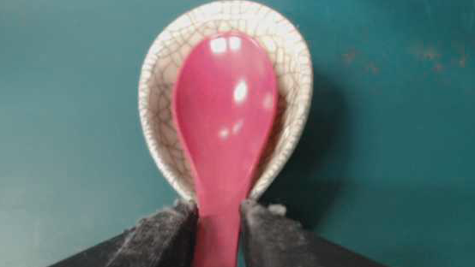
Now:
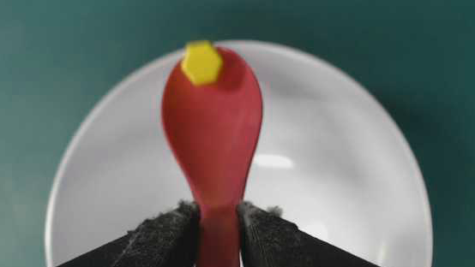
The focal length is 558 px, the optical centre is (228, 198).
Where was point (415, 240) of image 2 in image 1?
out of view
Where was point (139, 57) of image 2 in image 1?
out of view
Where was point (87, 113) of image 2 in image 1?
out of view
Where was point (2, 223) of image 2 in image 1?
out of view
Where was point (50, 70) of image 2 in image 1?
out of view
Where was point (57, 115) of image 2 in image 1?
out of view
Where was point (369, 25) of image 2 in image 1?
out of view
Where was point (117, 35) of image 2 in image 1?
out of view
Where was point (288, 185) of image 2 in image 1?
out of view
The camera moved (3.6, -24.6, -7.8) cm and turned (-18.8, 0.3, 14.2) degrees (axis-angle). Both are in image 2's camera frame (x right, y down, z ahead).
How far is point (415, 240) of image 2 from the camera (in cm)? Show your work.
Match in image 1: out of view, so can't triangulate
Estimated depth ≈ 21.0 cm
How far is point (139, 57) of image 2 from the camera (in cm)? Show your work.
Match in image 1: out of view, so can't triangulate
Estimated depth ≈ 30.4 cm
